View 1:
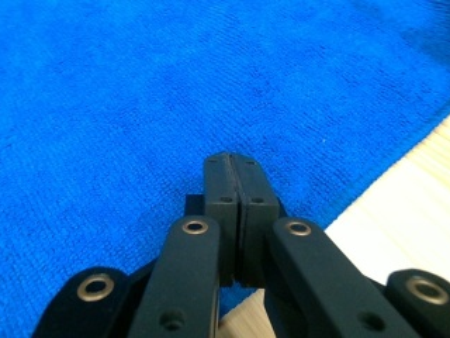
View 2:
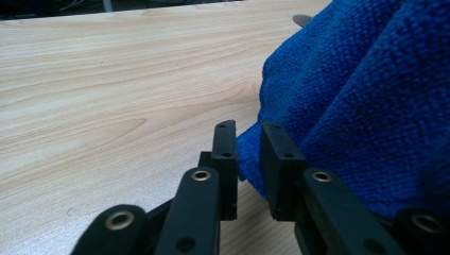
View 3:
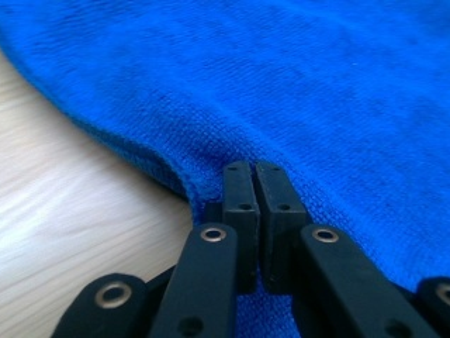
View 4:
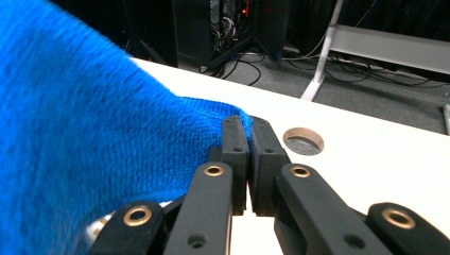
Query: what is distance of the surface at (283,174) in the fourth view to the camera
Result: 7.0 centimeters
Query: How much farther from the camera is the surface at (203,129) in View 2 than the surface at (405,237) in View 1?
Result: 5.0 centimeters
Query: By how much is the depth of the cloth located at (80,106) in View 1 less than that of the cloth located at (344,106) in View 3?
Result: 2.7 centimeters
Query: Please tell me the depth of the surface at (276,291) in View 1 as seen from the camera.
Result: 7.3 centimeters
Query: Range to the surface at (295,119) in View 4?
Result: 31.2 centimeters
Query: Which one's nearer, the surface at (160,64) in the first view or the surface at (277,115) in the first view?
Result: The surface at (277,115) in the first view
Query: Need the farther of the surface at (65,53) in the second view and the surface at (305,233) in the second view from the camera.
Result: The surface at (65,53) in the second view
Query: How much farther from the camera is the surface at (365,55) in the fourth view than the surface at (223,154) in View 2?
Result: 124.4 centimeters
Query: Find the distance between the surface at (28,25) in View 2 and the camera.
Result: 22.9 centimeters
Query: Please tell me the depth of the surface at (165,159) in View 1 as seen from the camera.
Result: 14.2 centimeters
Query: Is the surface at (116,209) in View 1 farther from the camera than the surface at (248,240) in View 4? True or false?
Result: False
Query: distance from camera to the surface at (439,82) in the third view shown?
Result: 22.3 centimeters
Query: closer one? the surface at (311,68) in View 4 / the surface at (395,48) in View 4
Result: The surface at (395,48) in View 4
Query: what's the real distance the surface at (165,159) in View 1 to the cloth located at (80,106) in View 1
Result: 6.6 centimeters
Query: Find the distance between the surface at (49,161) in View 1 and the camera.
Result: 14.9 centimeters
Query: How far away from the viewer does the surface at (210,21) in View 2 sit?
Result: 29.1 centimeters
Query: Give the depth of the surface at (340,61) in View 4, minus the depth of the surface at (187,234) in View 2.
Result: 170.4 centimeters
